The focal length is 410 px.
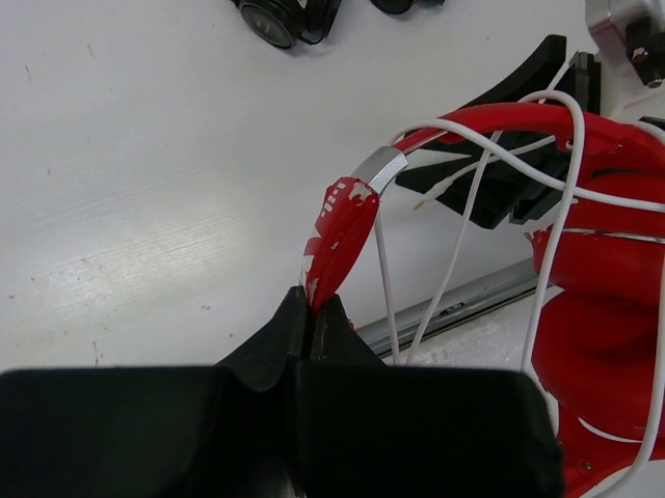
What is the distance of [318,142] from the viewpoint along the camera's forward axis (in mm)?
467

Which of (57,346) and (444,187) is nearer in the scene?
(444,187)

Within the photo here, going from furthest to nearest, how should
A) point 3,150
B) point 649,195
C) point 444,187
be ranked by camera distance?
1. point 3,150
2. point 444,187
3. point 649,195

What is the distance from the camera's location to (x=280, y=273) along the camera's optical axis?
0.46 metres

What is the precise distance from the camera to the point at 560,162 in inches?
8.20

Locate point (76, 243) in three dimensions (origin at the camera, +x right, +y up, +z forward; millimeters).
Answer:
(-263, 10, 416)

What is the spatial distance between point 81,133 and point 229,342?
268 millimetres

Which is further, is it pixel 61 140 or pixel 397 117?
pixel 397 117

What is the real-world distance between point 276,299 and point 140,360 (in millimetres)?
156

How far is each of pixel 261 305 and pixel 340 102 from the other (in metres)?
0.25

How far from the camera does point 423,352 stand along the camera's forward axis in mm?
480

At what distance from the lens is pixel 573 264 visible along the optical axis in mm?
157

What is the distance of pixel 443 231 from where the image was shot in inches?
19.51

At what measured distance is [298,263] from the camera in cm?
46.1

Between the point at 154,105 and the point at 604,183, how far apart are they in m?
0.43

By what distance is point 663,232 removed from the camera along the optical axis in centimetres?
13.8

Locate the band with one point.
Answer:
(338, 233)

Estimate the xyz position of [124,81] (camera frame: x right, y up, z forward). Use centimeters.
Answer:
(-22.0, 18.1, 42.7)
